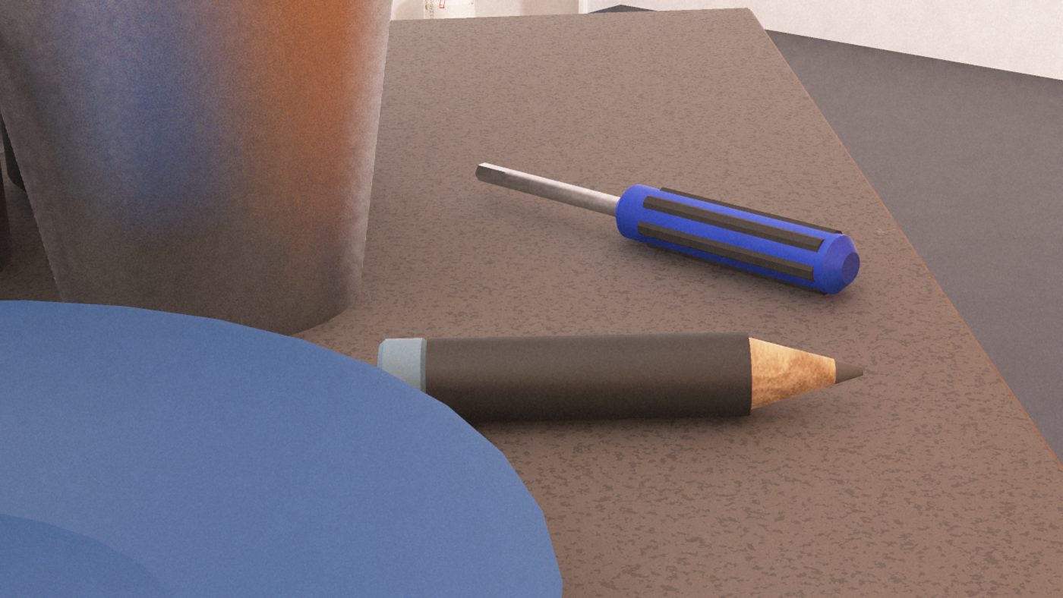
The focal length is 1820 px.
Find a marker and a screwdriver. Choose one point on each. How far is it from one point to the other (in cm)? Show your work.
Marker: pixel (608, 374), depth ≈ 32.6 cm
Screwdriver: pixel (709, 231), depth ≈ 40.2 cm
Gap across the image ≈ 3.8 cm
Depth gap = 40.2 − 32.6 = 7.6 cm
Straight-line distance = √(gap across the image² + depth gap²) = √(3.8² + 7.6²) = 8.5 cm
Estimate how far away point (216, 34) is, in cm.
33.8
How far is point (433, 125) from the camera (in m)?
0.523
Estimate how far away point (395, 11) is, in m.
2.310
